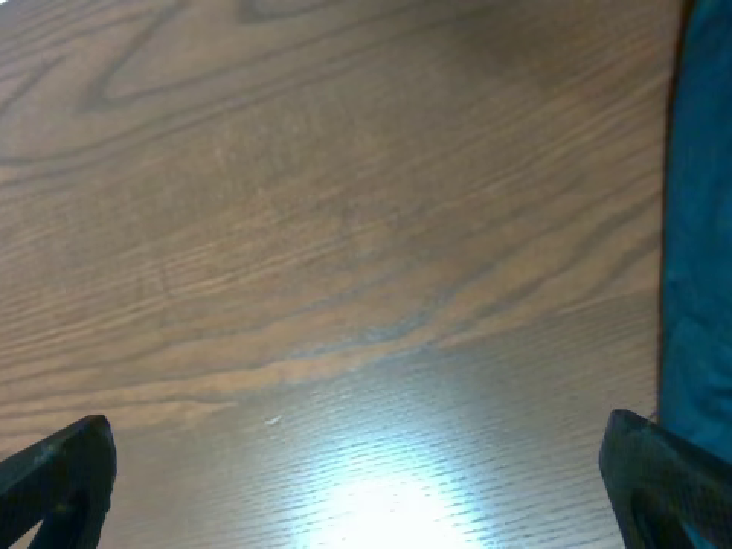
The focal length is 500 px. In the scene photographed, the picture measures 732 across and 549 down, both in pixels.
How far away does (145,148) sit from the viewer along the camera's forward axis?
34.9 cm

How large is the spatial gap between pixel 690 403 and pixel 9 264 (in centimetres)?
47.1

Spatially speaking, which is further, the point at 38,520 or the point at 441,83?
the point at 441,83

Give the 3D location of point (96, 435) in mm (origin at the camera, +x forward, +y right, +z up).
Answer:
(89, -50, -30)

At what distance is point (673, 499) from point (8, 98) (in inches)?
18.55

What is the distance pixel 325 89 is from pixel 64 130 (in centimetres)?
20.4

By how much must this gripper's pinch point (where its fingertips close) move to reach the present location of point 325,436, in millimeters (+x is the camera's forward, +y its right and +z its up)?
(229, -24, -72)

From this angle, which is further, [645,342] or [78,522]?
[645,342]

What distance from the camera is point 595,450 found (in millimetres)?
291

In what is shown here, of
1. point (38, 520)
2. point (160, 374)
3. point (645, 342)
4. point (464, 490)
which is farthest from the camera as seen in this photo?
point (160, 374)

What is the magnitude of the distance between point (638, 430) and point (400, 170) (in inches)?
9.68

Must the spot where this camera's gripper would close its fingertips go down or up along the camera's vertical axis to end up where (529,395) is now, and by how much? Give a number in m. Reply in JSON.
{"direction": "down", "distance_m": 0.038}

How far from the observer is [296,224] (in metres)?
0.33

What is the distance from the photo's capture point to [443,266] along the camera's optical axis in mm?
308

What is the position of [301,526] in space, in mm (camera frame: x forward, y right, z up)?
(327, -43, -168)

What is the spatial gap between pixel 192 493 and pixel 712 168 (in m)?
0.38

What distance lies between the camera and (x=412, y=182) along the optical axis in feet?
1.02

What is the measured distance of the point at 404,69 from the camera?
0.31 meters

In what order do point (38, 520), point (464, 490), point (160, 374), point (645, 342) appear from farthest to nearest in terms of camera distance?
point (160, 374)
point (464, 490)
point (645, 342)
point (38, 520)

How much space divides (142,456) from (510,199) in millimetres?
309

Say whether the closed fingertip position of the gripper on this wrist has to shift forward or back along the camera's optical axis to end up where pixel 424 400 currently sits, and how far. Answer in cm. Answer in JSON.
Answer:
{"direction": "forward", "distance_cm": 21.6}

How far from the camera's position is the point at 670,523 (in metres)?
0.08

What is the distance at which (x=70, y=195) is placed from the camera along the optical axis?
1.186 ft

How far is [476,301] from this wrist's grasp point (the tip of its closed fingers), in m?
0.22

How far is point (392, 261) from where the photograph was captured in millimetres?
315

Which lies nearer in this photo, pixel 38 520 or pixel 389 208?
pixel 38 520

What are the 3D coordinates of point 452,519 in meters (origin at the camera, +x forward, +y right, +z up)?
(0.308, 0.053, -0.152)
